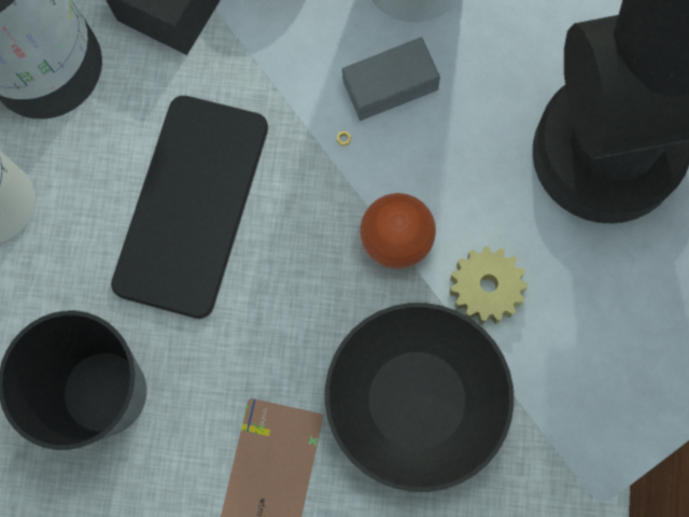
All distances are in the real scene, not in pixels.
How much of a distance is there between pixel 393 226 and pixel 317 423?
0.146 meters

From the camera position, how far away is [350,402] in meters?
0.680

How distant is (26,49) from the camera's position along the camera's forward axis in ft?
2.122

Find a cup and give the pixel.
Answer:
(70, 381)

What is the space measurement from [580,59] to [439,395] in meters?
0.244

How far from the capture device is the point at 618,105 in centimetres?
55.5

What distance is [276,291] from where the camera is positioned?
2.339 ft

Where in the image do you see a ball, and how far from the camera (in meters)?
(397, 231), 0.666 meters

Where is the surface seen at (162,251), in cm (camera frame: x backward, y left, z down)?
(-71.4, 13.1, -0.5)

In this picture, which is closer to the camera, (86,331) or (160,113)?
(86,331)

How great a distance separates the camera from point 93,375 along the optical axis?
70.0 cm

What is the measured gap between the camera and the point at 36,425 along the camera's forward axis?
63.1 centimetres

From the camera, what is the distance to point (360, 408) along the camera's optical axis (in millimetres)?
684

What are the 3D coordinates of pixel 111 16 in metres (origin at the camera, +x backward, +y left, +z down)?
(-0.766, 0.179, -0.186)

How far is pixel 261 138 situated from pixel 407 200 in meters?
0.127

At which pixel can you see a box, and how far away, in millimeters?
(391,79), 717 millimeters

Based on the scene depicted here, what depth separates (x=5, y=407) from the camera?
612mm

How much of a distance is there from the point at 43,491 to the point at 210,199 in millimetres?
235
